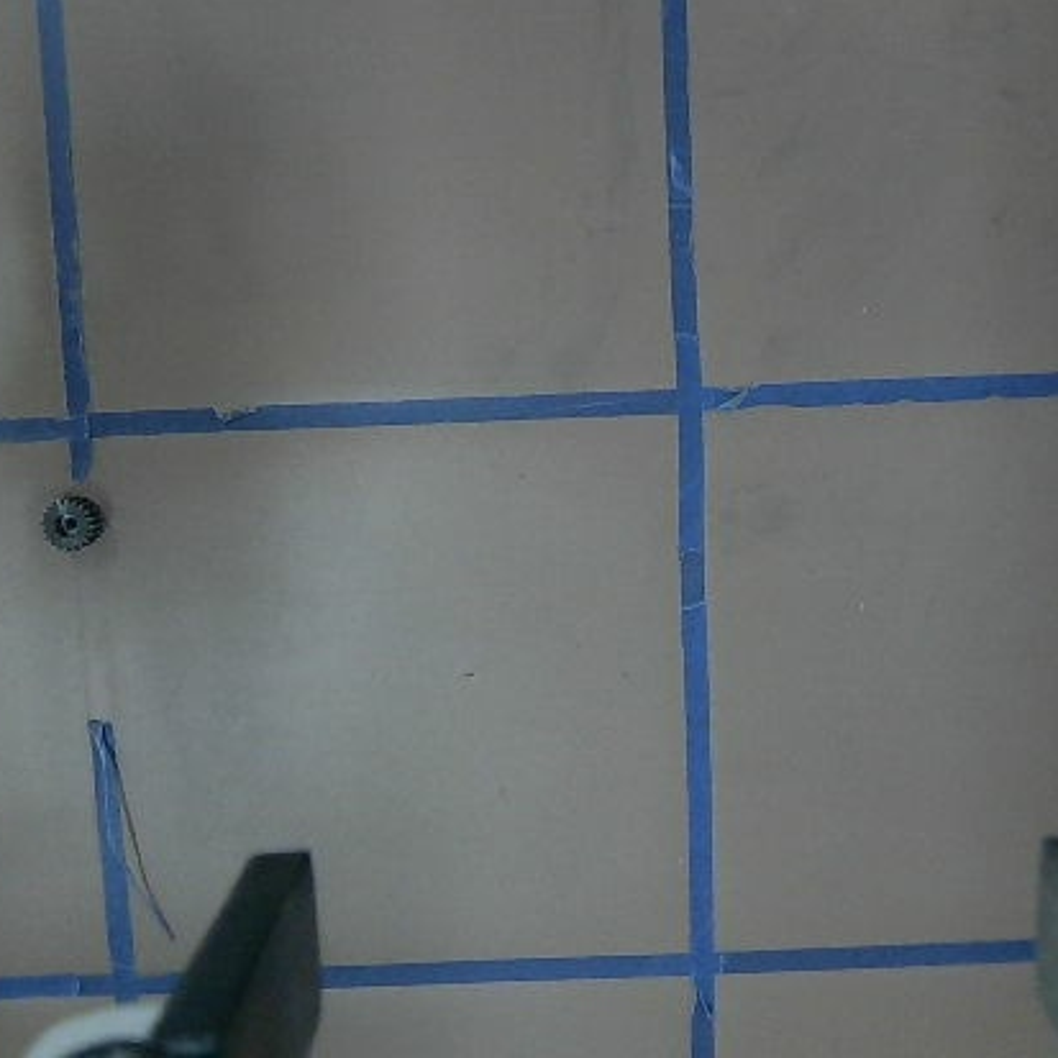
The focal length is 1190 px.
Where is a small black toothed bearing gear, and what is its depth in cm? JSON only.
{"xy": [73, 521], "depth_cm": 48.3}
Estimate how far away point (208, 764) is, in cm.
49.7
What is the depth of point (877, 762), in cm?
49.9
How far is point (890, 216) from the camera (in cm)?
47.3
